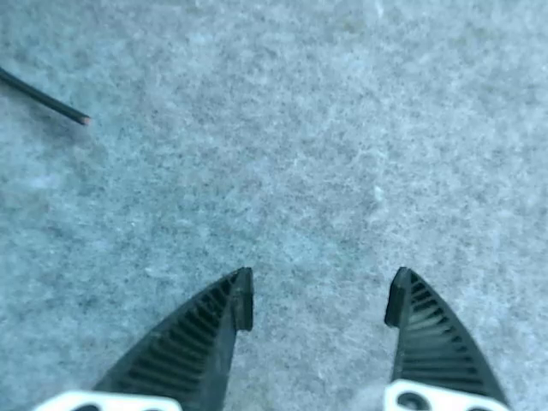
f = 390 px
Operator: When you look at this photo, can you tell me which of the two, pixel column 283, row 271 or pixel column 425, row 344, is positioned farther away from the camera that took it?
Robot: Pixel column 283, row 271
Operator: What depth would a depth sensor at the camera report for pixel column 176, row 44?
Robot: 5 in
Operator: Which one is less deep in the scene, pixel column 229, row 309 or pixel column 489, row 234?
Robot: Pixel column 229, row 309
